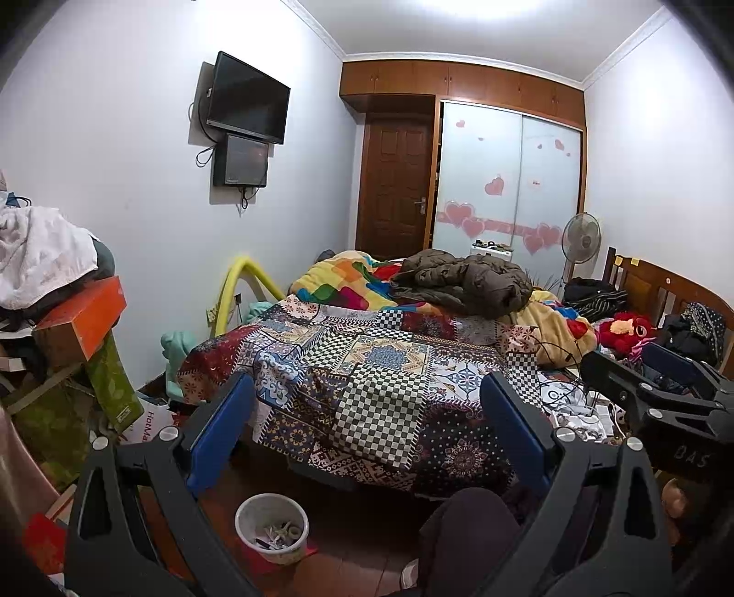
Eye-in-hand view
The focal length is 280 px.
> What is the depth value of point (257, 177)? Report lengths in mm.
1472 millimeters.
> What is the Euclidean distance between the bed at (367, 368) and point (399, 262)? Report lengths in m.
0.885 meters.
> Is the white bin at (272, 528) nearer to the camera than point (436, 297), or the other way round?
The white bin at (272, 528).
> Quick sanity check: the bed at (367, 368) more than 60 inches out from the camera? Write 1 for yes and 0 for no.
0
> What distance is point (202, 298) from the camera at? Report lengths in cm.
132.9 centimeters.
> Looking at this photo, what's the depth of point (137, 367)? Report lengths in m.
0.933 meters.
